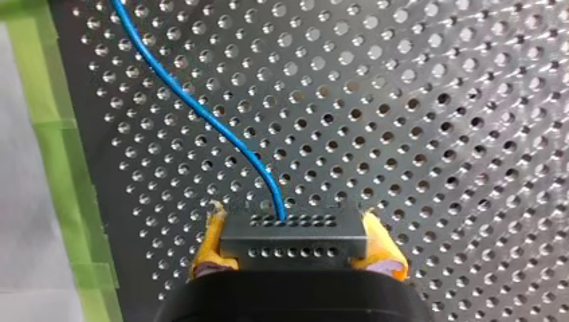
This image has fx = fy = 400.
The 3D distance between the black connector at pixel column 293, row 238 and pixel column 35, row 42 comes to 30.6cm.
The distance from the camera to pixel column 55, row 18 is 30.7cm.
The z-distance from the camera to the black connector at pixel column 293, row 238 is 11.4cm.
